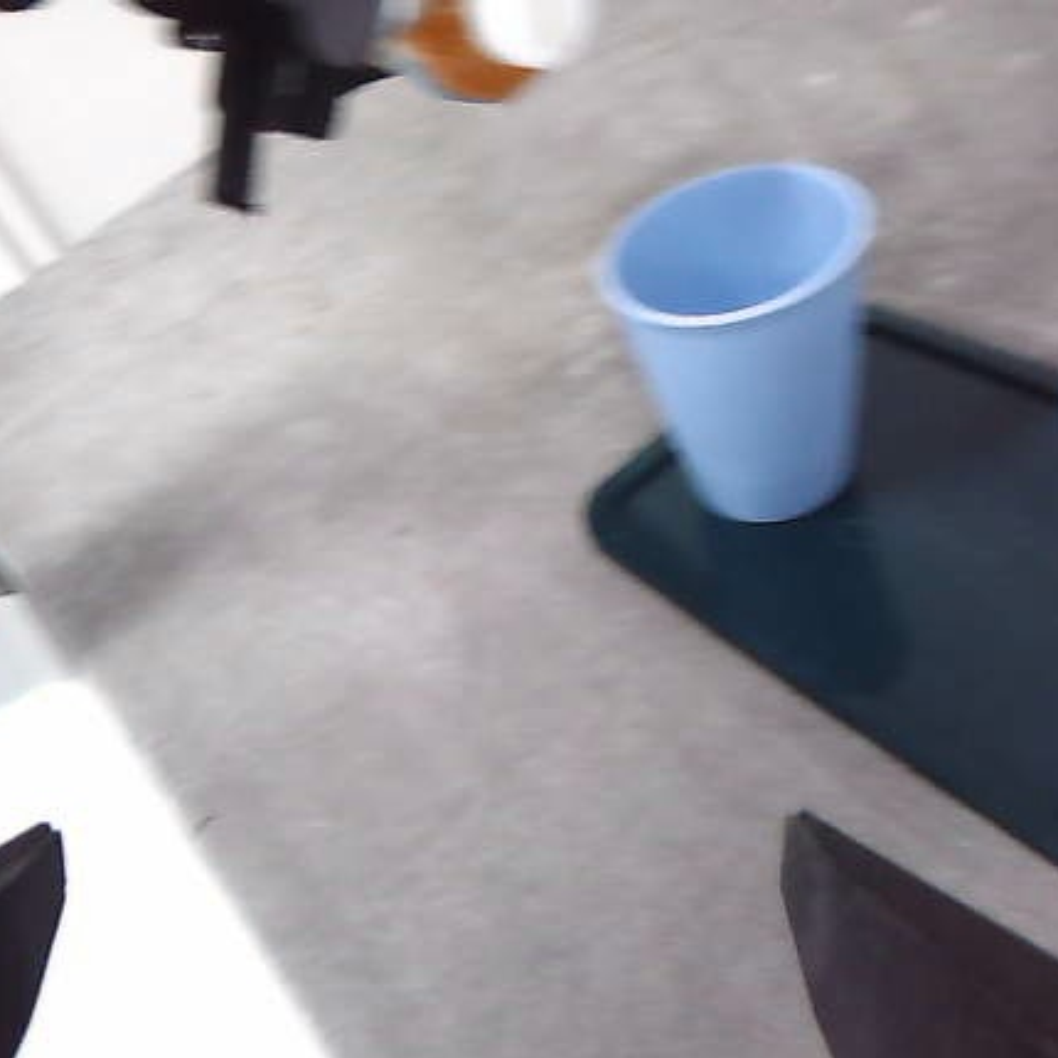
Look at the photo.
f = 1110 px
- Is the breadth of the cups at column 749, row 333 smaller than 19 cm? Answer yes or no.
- Yes
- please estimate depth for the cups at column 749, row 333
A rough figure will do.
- It's roughly 14 in from the lens.
